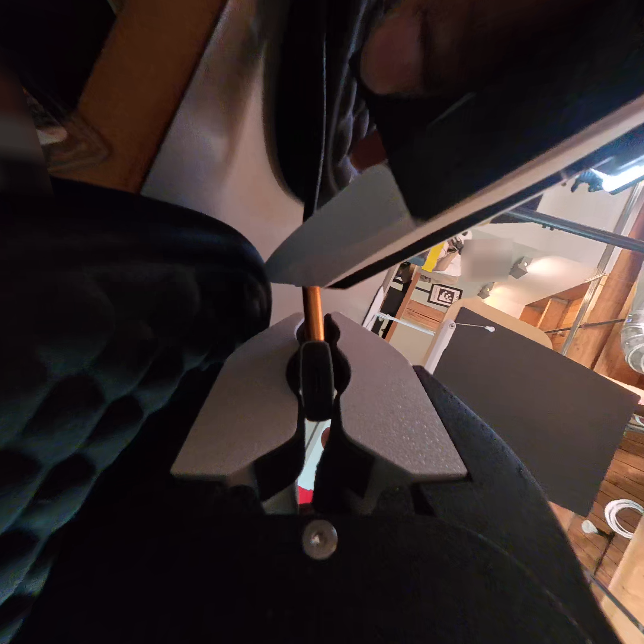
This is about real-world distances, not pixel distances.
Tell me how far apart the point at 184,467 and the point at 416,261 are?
66.9 cm

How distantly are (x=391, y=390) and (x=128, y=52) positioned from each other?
0.112 m

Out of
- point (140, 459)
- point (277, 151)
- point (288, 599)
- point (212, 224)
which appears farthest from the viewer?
point (277, 151)

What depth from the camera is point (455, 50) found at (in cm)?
6.0

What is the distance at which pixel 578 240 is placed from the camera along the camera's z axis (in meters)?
4.407

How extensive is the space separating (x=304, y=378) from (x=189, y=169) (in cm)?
6.8

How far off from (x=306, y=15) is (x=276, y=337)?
0.331ft

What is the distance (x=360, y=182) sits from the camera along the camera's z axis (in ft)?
0.219

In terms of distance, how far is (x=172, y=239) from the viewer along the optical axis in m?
0.074

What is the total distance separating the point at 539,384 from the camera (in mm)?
621

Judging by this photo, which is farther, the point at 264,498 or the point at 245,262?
the point at 245,262

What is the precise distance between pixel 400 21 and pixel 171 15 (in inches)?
2.30

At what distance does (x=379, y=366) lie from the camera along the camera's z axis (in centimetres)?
9.4

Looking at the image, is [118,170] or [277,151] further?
[277,151]

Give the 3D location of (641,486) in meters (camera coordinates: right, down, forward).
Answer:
(3.111, 1.609, 2.892)

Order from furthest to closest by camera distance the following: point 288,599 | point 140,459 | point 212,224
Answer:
point 212,224, point 140,459, point 288,599

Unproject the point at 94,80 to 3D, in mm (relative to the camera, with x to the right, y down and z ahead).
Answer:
(-58, -62, 79)

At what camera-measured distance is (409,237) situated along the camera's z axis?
2.79 inches

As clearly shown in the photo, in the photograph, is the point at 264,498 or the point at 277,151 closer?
the point at 264,498

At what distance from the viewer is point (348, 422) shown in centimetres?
7.4

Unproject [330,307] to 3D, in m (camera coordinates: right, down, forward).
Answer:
(0.009, -0.014, 0.309)

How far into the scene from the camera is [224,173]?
100mm
